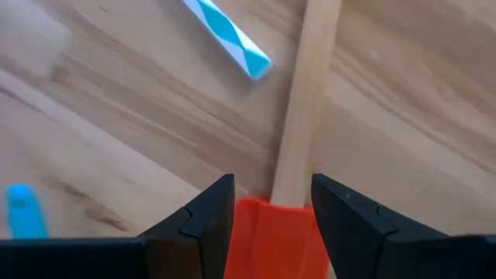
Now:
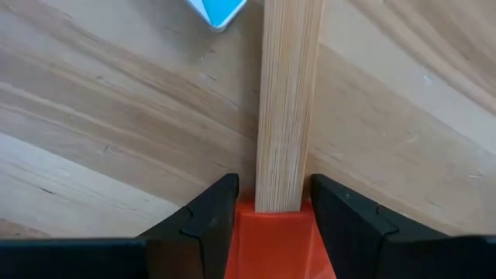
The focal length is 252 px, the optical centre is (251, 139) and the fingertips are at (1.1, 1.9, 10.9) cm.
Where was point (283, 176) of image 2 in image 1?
[293, 178]
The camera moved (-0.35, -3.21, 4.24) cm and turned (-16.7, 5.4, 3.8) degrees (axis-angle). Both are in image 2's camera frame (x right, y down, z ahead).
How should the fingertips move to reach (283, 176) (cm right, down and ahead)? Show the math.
Same point in image 1: (293, 178)
Lens distortion: small
Without the rotation = (293, 178) rotated by (16.7, -5.4, -3.8) degrees = (269, 102)
Parallax in y = 102 - 176 = -74 px
Pixels from centre = 102 - 139 = -37 px
Depth = (focal length * move down - pixels from centre * move ahead) / parallax = (252 * (-3.21) - (-37) * 4.24) / (-74) = (-808.92 - (-156.88)) / (-74) = -652.04 / (-74) = 8.8 cm
Right of the camera = (x - centre x) * depth / focal length = (283 - 251) * 8.8 / 252 = 1.1 cm
Down from the camera = (y - centre y) * depth / focal length = (176 - 139) * 8.8 / 252 = 1.3 cm
Offset = (right, down, depth) - fingertips = (1.1, 1.3, 8.8) - (1.1, 1.9, 10.9) = (0.0, -0.6, -2.1) cm
Between the fingers? maybe
